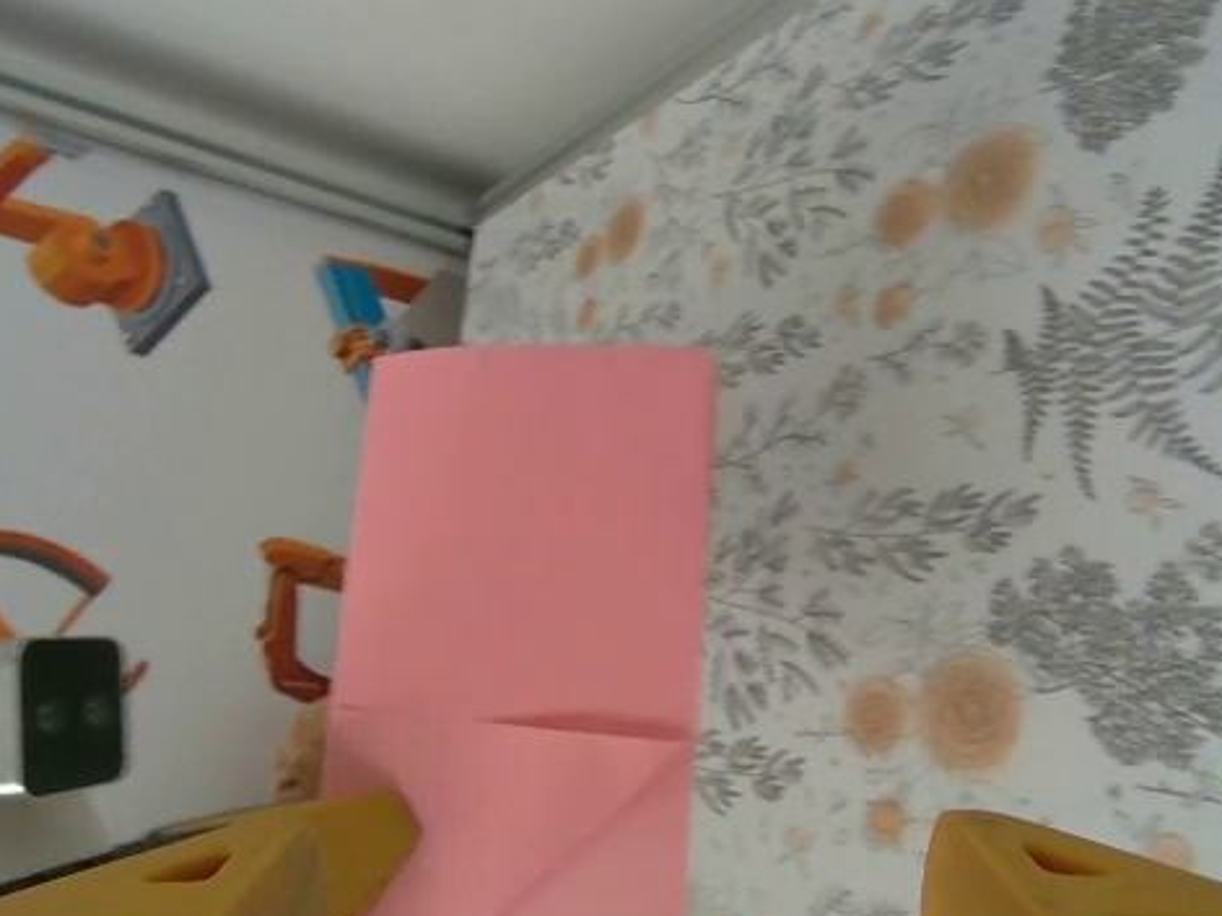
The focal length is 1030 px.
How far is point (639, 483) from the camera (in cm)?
26.1
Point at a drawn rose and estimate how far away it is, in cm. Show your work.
Pixel: (971, 691)
Endpoints: (971, 655), (971, 771)
Apparent span = 771 - 655 = 116 px
Actual span ~ 3.9 cm
Distance from the camera = focal length * actual span / apparent span = 1030 * 3.9 / 116 = 34.6 cm
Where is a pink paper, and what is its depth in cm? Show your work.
Pixel: (522, 624)
Endpoints: (332, 717), (692, 742)
Apparent span = sqrt((692 - 332)**2 + (742 - 717)**2) = 361 px
Actual span ~ 9.5 cm
Distance from the camera = focal length * actual span / apparent span = 1030 * 9.5 / 361 = 27.1 cm
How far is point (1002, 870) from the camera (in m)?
0.08
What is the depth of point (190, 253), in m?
0.76
